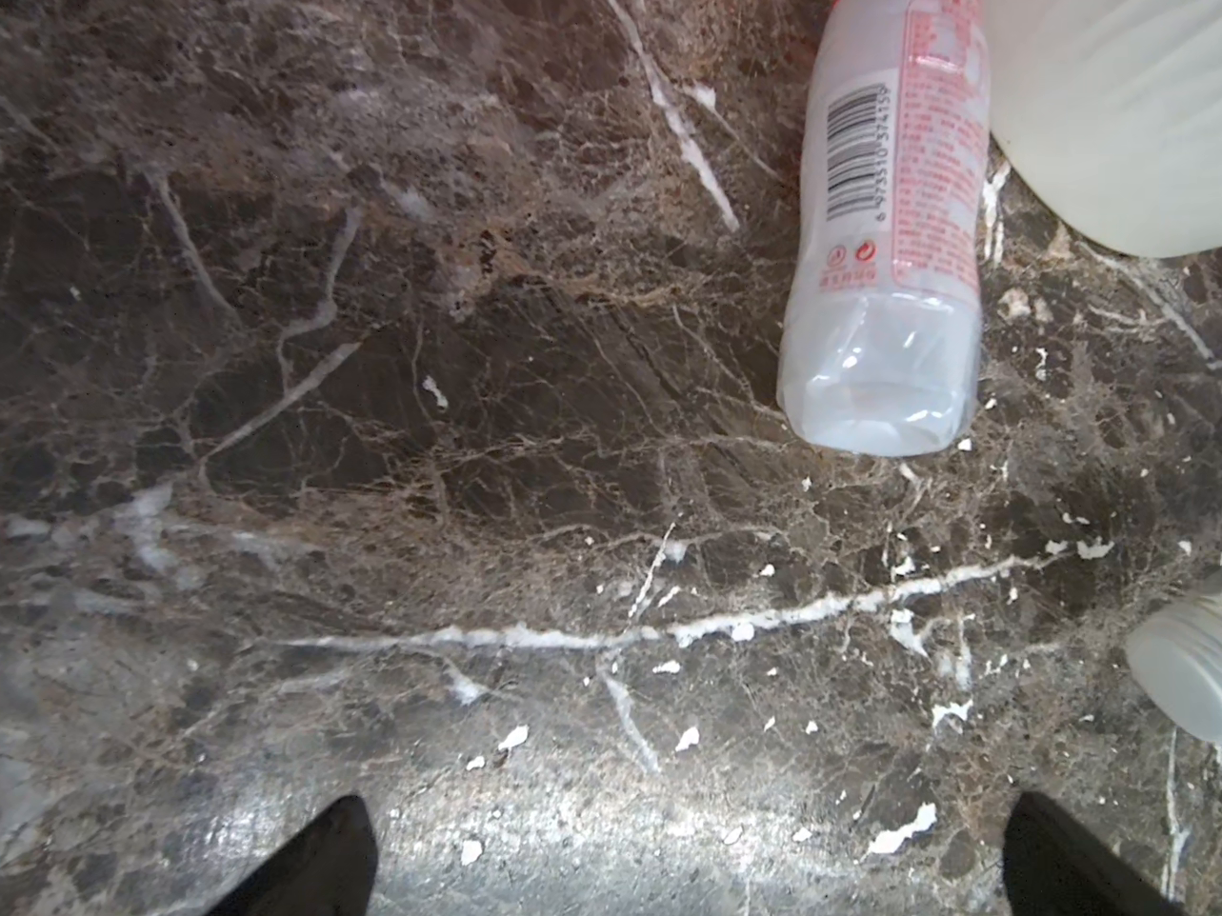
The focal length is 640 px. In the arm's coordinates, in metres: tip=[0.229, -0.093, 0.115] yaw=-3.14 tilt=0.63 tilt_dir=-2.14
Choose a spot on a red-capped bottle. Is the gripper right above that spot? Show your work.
Red-capped bottle: pixel (887, 208)
Spot straight below the gripper: (558, 664)
Offset right in the image ≈ 0.077 m
Offset up in the image ≈ 0.119 m
Image right, in the arm's axes = (cos(yaw), sin(yaw)) = (cos(-3.14), sin(-3.14)) = (-1.000, -0.002)
Image up, in the arm's axes = (-sin(yaw), cos(yaw)) = (0.002, -1.000)
Move = offset right × image right + offset up × image up = 0.077 × (-1.000, -0.002) + 0.119 × (0.002, -1.000) = (-0.077, -0.119) m
Target = tip + move = (0.229, -0.093) + (-0.077, -0.119) = (0.152, -0.212) m
Length of the move = √((-0.077)² + (-0.119)²) = 0.142 m
Lined up (within 0.02 m)? 0.142 ≥ 0.02, so no
